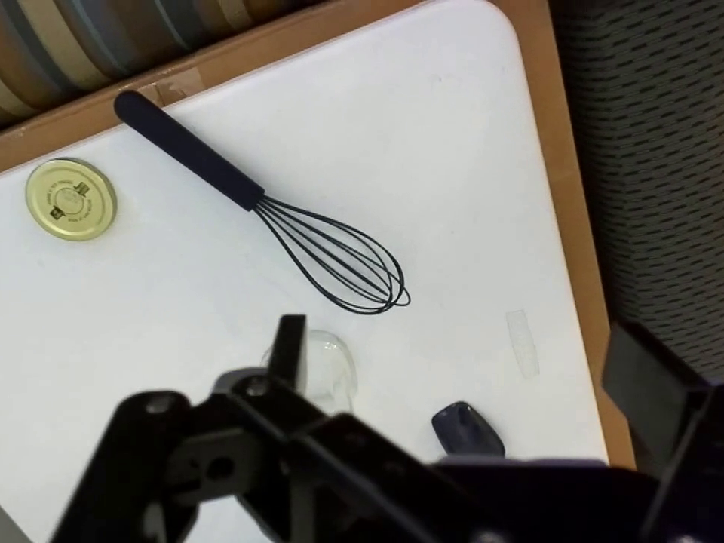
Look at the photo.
Estimate the gold lid's real width, not how big it looks in the image. Use cm.
=> 6.9 centimetres
Estimate depth: the gold lid. Use cm.
=> 43.1 centimetres
